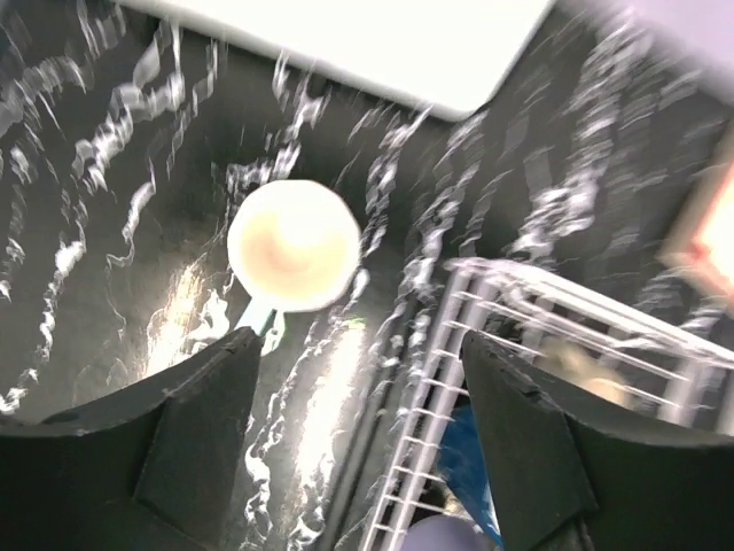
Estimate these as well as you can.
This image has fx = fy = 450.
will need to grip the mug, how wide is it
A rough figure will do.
Approximately 8cm
